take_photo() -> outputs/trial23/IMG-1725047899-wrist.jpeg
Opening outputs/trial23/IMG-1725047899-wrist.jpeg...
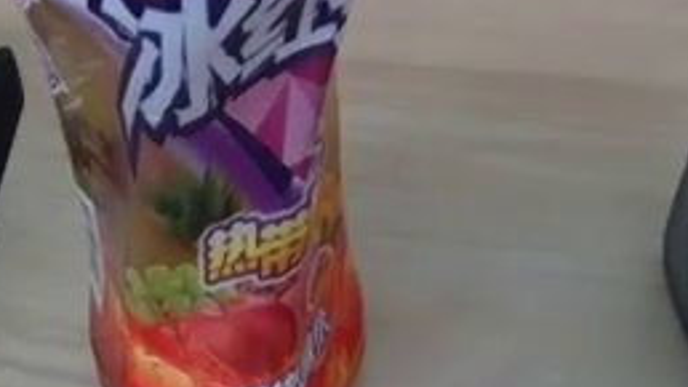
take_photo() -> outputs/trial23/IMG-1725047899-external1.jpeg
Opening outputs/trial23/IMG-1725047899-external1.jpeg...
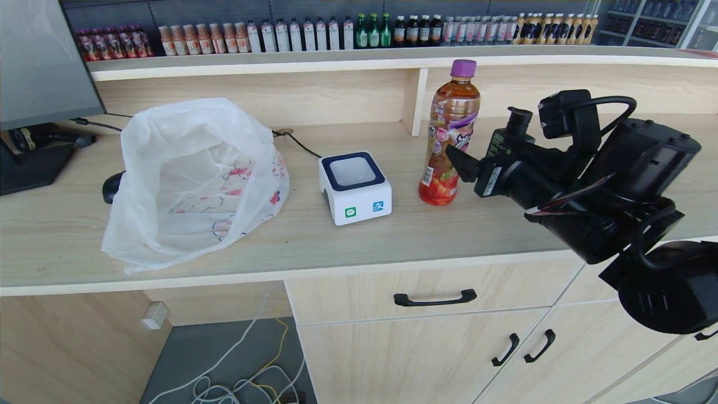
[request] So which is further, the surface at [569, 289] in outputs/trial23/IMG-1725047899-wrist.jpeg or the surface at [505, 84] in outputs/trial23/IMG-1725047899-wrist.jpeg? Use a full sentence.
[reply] Seen from the camera, of the surface at [569, 289] in outputs/trial23/IMG-1725047899-wrist.jpeg and the surface at [505, 84] in outputs/trial23/IMG-1725047899-wrist.jpeg the further one is the surface at [505, 84] in outputs/trial23/IMG-1725047899-wrist.jpeg.
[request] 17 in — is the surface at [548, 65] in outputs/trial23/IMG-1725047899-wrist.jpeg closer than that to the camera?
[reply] Yes
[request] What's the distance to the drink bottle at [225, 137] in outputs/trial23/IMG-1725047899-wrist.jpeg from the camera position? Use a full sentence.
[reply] Looking through the camera, the drink bottle at [225, 137] in outputs/trial23/IMG-1725047899-wrist.jpeg is about 5.3 in away.
